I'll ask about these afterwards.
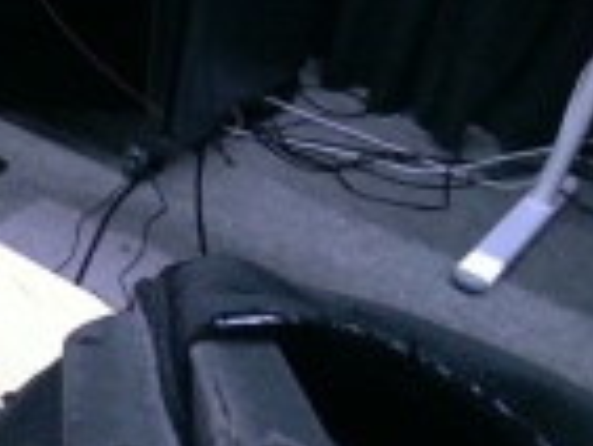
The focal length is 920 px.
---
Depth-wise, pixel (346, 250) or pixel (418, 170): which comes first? pixel (346, 250)
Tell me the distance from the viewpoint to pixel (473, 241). about 6ft
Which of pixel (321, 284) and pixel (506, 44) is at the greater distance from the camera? pixel (506, 44)
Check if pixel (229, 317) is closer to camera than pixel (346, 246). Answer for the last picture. yes
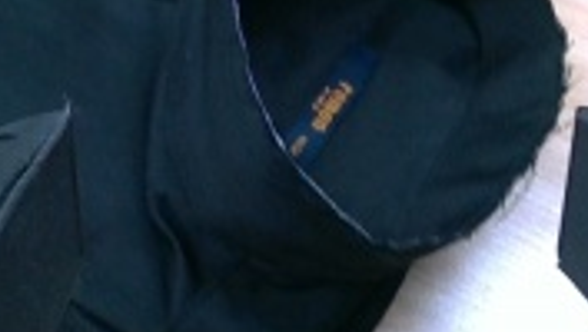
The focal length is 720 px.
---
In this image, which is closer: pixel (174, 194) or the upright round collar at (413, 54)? pixel (174, 194)
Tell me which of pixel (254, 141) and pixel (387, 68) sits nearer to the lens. pixel (254, 141)
